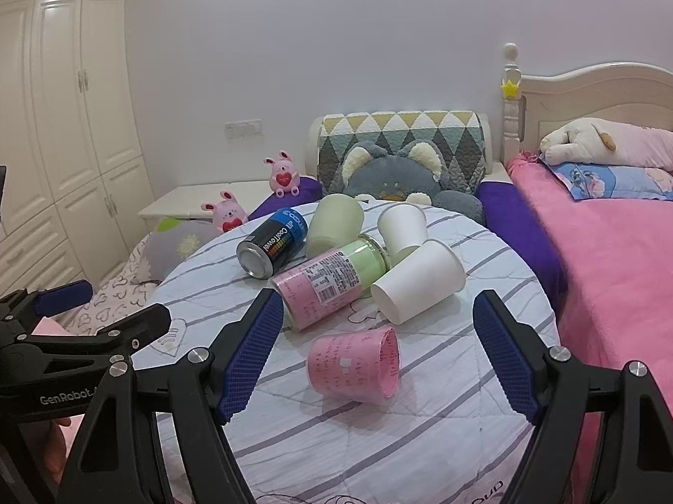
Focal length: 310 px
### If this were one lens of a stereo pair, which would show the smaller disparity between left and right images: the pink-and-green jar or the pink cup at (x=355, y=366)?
the pink-and-green jar

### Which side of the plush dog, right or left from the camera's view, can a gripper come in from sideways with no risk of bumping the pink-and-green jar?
right

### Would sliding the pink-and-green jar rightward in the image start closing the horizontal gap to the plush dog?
yes

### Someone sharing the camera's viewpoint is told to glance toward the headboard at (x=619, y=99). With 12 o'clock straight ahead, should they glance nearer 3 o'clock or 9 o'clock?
3 o'clock

